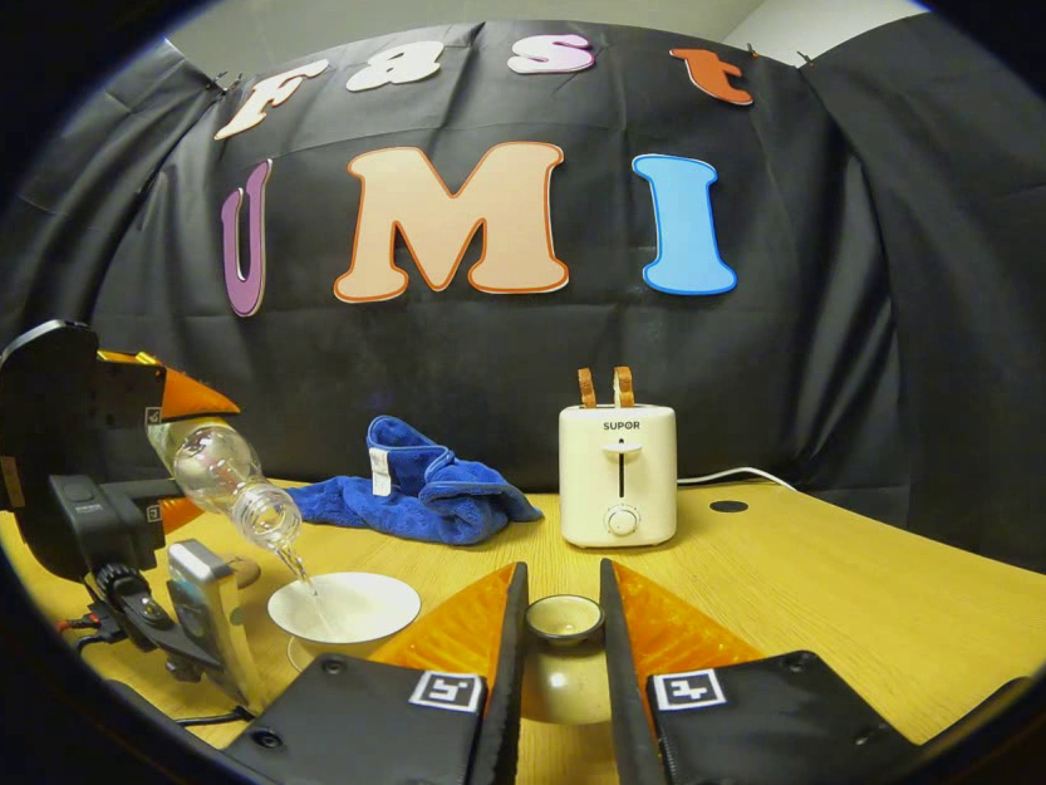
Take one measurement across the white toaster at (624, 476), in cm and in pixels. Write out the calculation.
Real size ~ 12.7 cm
Edge pixels: (559, 476), (676, 476)
Size in the image = 676 - 559 = 117 px
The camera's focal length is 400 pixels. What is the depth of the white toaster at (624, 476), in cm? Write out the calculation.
Distance = focal length * real size / size in the image = 400 * 12.7 / 117 = 43.4 cm
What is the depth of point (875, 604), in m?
0.212
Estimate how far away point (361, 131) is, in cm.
57.3
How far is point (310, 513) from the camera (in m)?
0.455
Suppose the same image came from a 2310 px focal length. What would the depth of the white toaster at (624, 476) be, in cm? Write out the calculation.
Distance = focal length * real size / size in the image = 2310 * 12.7 / 117 = 250.7 cm
